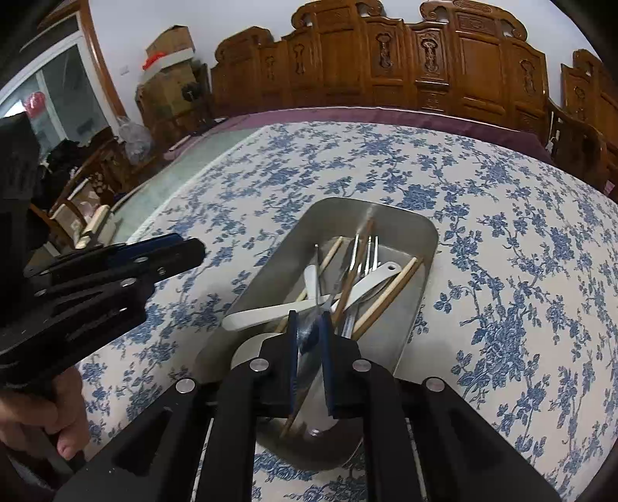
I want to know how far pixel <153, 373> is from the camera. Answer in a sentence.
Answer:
Seen from the camera, pixel <153, 373> lies at a depth of 19.7 centimetres.
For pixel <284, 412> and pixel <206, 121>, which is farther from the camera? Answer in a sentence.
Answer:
Of pixel <284, 412> and pixel <206, 121>, the one with the larger depth is pixel <206, 121>.
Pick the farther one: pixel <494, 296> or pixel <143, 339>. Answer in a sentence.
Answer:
Looking at pixel <494, 296> and pixel <143, 339>, the one further back is pixel <143, 339>.
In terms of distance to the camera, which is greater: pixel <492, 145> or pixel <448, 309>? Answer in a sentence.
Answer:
Comparing pixel <492, 145> with pixel <448, 309>, the object at greater depth is pixel <492, 145>.
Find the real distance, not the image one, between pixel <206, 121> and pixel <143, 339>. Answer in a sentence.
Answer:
Pixel <206, 121> and pixel <143, 339> are 175.7 centimetres apart.
